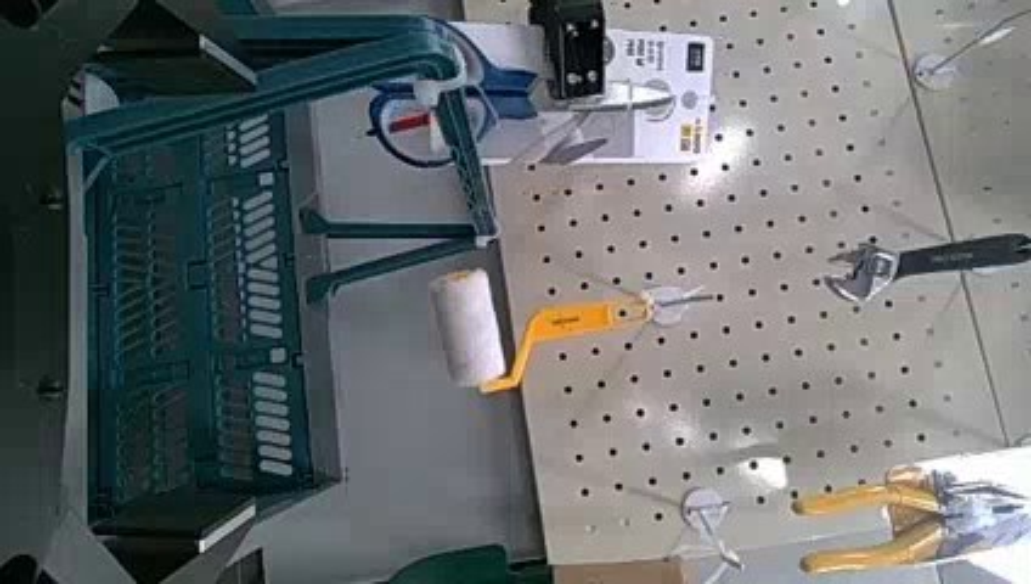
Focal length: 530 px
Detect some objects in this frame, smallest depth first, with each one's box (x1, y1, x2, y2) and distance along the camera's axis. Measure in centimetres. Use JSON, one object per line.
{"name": "dark green object", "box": [88, 114, 321, 521], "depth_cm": 32.3}
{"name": "yellow handled pliers", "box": [795, 467, 1031, 574], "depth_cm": 36.0}
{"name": "yellow paint roller", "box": [430, 270, 654, 394], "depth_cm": 37.7}
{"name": "white metal hook", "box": [681, 489, 744, 584], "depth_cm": 43.9}
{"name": "white pegboard", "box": [494, 0, 1002, 565], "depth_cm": 45.3}
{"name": "white pegboard", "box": [900, 0, 1031, 440], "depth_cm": 47.4}

